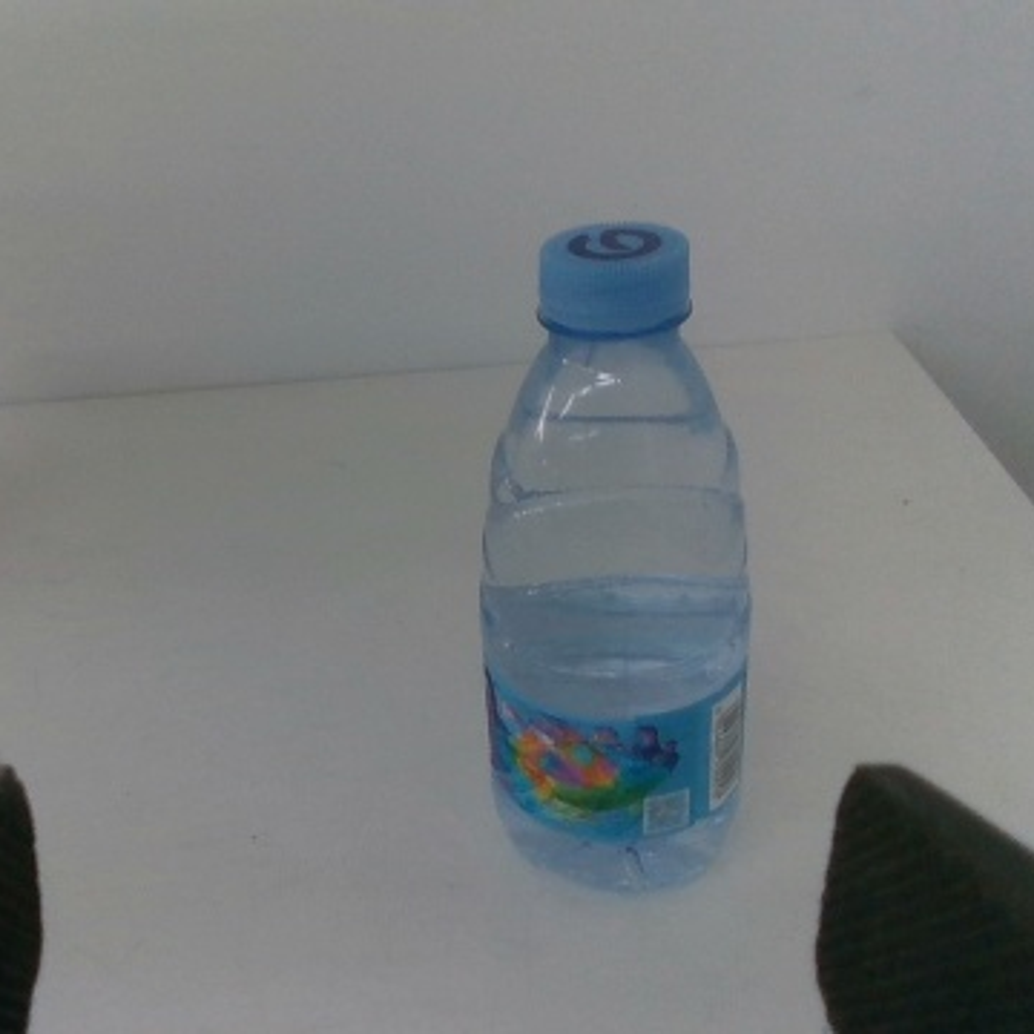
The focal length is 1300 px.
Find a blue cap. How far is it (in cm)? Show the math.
Location: (613, 262)
Endpoints: (541, 278), (687, 278)
Size in the image = 687 - 541 = 146 px
Physical size ~ 2.8 cm
Depth = focal length * physical size / size in the image = 1300 * 2.8 / 146 = 24.9 cm
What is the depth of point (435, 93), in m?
0.571
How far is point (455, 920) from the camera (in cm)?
33.3
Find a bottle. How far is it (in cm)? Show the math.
Location: (613, 521)
Endpoints: (483, 557), (745, 557)
Size in the image = 745 - 483 = 262 px
Physical size ~ 5.8 cm
Depth = focal length * physical size / size in the image = 1300 * 5.8 / 262 = 28.8 cm
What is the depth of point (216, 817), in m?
0.374
